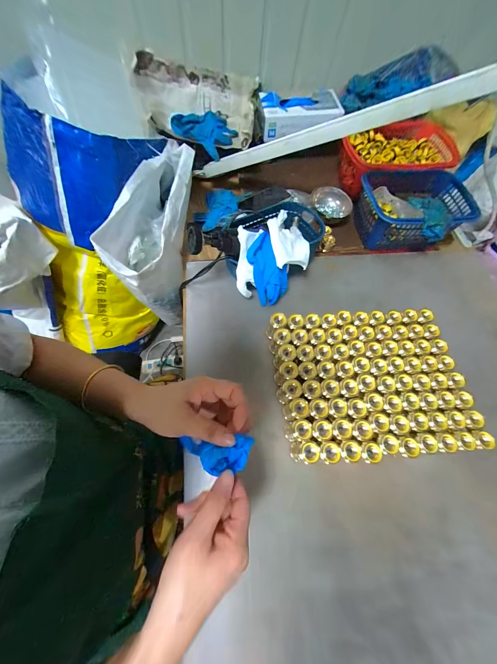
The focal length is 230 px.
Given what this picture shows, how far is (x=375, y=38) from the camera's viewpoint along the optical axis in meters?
0.746

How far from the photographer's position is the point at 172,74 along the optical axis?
62.3 centimetres

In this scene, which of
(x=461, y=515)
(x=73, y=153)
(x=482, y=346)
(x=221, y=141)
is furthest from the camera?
(x=221, y=141)

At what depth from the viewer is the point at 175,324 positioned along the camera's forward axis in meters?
0.899

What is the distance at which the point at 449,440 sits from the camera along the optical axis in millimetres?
364

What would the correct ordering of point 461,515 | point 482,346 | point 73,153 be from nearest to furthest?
point 461,515, point 73,153, point 482,346

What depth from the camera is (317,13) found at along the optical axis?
55.6 centimetres

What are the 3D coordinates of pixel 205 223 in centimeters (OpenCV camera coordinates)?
(-11.6, -29.2, 62.6)

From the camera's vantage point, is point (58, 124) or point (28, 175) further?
point (28, 175)

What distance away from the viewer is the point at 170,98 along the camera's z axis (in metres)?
0.680

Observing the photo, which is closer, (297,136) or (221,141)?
(297,136)

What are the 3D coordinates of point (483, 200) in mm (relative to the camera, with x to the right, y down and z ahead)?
(761, -424, 753)

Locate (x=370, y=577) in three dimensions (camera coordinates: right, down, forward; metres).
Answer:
(0.173, 0.350, 0.332)

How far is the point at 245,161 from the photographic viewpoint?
1.896 ft

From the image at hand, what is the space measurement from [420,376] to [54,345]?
568 mm

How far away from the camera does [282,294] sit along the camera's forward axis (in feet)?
1.729

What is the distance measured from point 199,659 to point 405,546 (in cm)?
32.0

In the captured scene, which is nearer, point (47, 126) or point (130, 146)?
point (47, 126)

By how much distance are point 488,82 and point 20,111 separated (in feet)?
2.526

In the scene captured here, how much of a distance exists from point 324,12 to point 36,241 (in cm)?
88.2

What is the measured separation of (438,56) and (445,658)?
117.7 cm

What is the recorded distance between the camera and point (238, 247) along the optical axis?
1.491 ft

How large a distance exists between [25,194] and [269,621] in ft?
3.061
